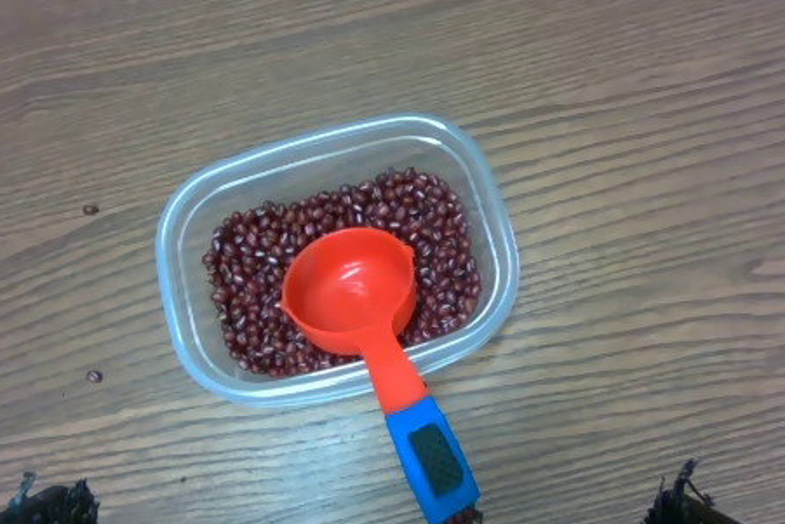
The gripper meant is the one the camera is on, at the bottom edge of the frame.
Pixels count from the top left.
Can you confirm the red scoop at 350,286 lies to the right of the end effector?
no

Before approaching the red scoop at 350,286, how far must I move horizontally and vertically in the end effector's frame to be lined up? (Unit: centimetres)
1.4 centimetres left, 3.9 centimetres down

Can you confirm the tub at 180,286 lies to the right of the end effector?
no

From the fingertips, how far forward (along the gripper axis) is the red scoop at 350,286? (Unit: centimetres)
about 20.0 centimetres

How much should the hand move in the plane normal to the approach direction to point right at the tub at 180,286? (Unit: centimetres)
9.1 centimetres left, 2.7 centimetres down

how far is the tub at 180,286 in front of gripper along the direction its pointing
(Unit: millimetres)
about 170 millimetres

